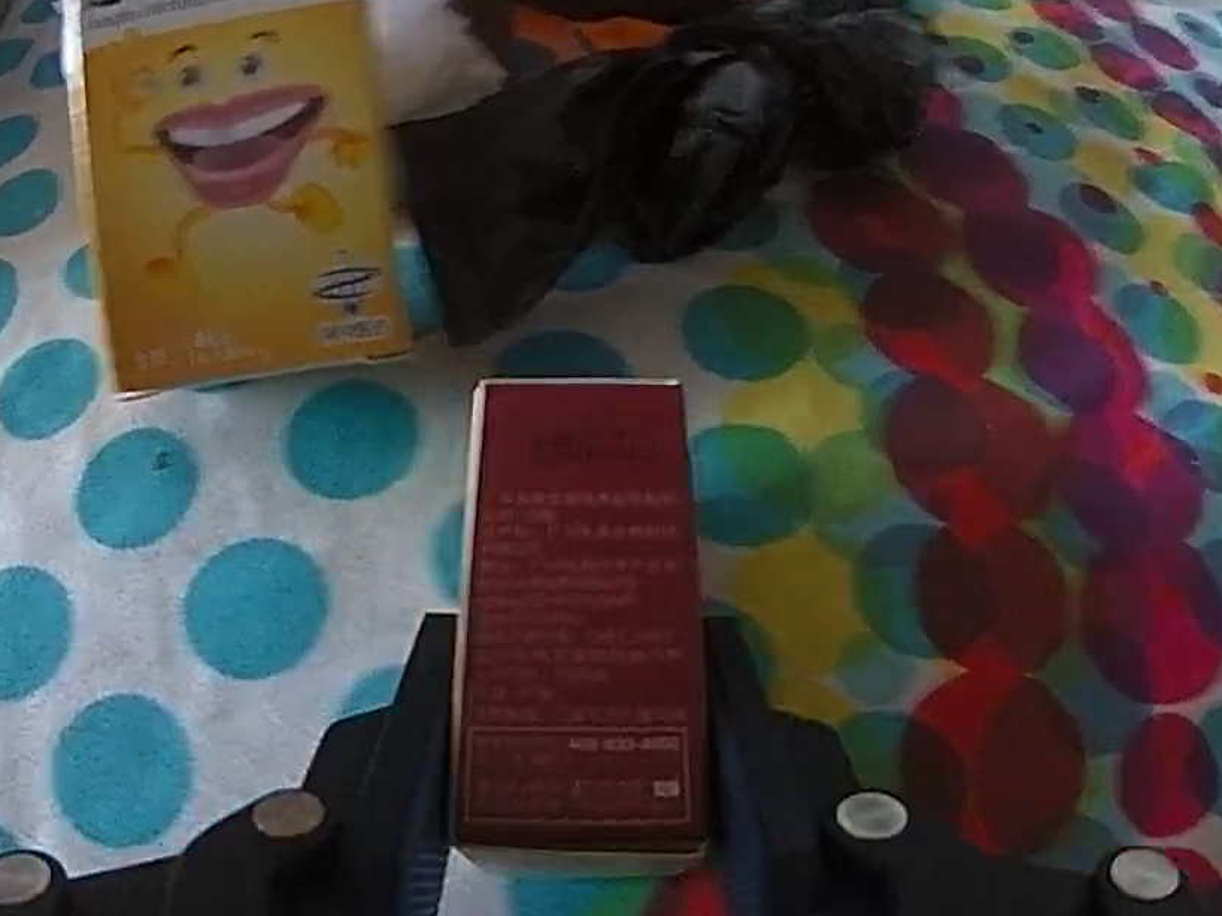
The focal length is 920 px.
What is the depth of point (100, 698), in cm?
12.6
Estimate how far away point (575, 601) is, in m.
0.103
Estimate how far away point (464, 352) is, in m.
0.169
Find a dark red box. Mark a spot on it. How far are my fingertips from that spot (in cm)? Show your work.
Where the fingertips would meet: pixel (583, 649), depth ≈ 12.9 cm
Dark red box: pixel (579, 757), depth ≈ 9.2 cm
Forward = object depth - fingertip depth = 9.2 - 12.9 = -3.7 cm
Right of the fingertips ≈ -0.1 cm
Down from the fingertips ≈ 0.2 cm
Total distance = √(forward² + right² + down²) = √((-3.7)² + (-0.1)² + 0.2²) = 3.7 cm
